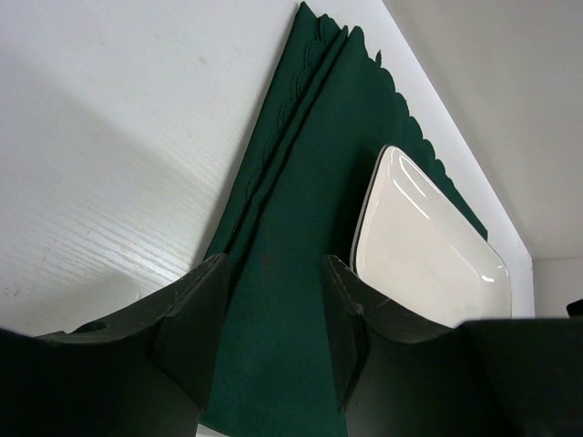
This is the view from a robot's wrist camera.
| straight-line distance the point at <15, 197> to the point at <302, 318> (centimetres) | 17.6 |
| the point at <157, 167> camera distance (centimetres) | 19.5 |
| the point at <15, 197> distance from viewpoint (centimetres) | 14.8 |
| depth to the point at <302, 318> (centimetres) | 24.8 |
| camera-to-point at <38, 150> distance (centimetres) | 15.6 |
